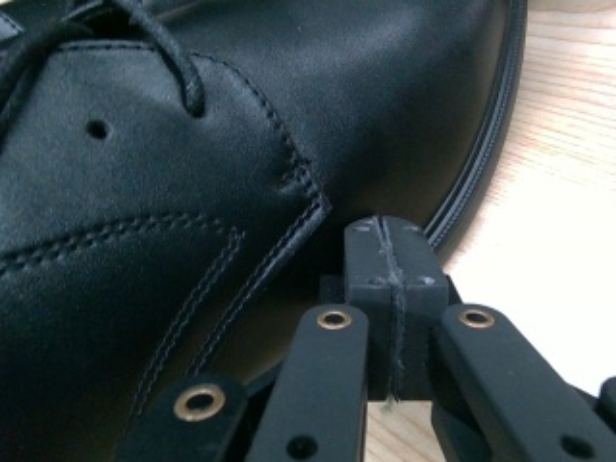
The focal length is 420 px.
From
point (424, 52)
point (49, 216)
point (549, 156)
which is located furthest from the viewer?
point (549, 156)

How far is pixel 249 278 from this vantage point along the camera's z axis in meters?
0.08

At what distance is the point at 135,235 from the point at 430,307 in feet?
0.17

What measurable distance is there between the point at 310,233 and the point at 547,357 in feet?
0.24

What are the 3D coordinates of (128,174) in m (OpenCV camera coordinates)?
(-0.029, -0.009, 0.070)

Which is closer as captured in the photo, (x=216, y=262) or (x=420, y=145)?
(x=216, y=262)

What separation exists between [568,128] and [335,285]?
3.95 inches

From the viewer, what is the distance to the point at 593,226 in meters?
0.12

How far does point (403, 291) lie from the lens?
76 millimetres

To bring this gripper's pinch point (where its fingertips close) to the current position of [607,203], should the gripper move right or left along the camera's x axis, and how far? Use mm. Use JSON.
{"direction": "right", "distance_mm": 70}

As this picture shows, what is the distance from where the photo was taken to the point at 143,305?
0.07 metres

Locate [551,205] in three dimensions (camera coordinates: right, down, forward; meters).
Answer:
(0.075, -0.008, 0.123)

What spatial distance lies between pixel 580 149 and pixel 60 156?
13.9 cm

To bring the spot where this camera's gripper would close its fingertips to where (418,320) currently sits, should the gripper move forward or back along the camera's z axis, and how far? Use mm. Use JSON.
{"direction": "back", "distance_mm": 34}

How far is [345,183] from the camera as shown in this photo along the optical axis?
0.299ft

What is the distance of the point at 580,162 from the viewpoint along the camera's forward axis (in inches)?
4.90

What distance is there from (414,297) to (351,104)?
43 mm

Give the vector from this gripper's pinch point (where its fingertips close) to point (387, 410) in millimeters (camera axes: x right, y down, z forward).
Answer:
(3, 43, 2)

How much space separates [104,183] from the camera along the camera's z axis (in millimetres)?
69

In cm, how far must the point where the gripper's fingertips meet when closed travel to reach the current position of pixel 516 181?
5.6

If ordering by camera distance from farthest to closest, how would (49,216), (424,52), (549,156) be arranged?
(549,156) > (424,52) > (49,216)

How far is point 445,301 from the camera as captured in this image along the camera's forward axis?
0.251 feet

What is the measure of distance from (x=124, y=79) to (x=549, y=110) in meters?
0.13

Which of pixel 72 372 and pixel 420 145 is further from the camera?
pixel 420 145

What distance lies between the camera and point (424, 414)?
0.11 metres

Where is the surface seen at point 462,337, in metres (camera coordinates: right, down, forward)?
(0.025, 0.017, 0.065)
